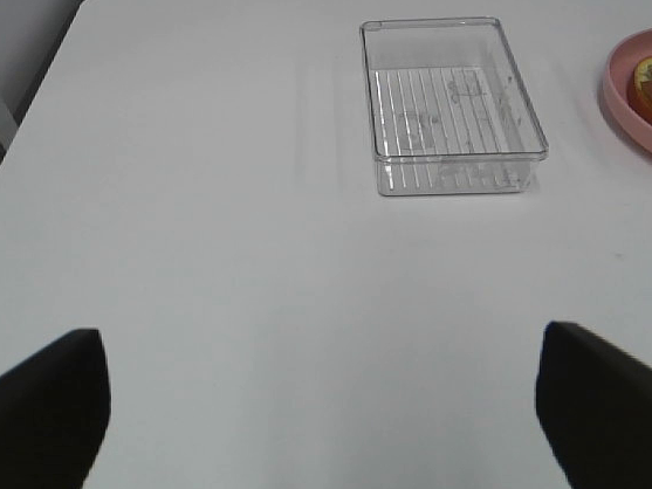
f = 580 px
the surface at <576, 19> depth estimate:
633 mm
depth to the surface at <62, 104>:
547 mm
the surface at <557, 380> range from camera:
115 mm
